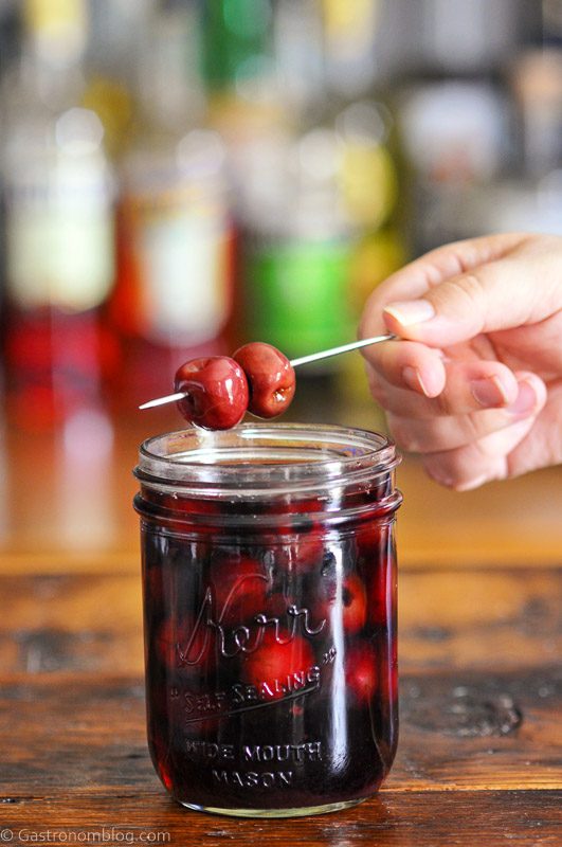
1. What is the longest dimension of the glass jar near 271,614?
118 millimetres
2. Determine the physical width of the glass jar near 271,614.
76 millimetres
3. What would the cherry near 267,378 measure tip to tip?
25 millimetres
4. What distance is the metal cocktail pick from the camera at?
694 millimetres
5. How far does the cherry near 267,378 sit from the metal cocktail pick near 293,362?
19 millimetres
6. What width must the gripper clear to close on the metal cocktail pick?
2 millimetres
